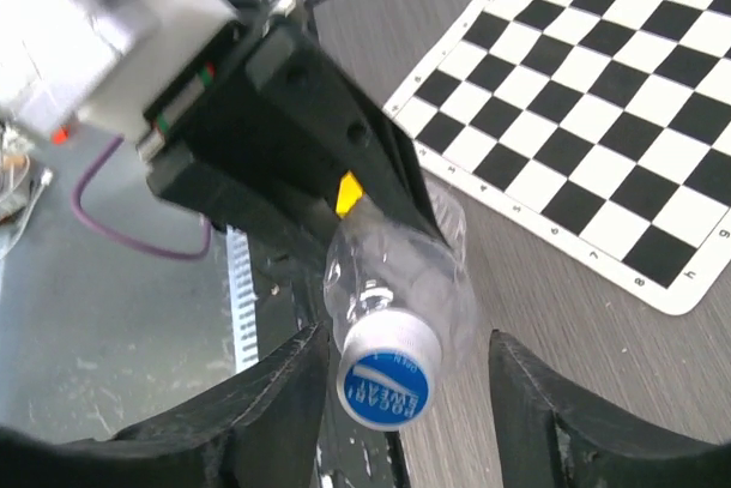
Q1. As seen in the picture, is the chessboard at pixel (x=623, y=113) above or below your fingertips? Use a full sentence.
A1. In the picture, the chessboard at pixel (x=623, y=113) is above the fingertips.

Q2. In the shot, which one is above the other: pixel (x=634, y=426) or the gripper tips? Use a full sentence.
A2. The gripper tips appear above pixel (x=634, y=426) in the shot.

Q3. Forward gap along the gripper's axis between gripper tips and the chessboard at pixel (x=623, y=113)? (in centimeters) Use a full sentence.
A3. For the fingertips to be even with the chessboard at pixel (x=623, y=113), the arm must advance 28.6 cm.

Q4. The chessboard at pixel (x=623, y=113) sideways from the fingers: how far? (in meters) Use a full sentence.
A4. Measured sideways from the fingers, the position of the chessboard at pixel (x=623, y=113) is 0.169 m to the right.

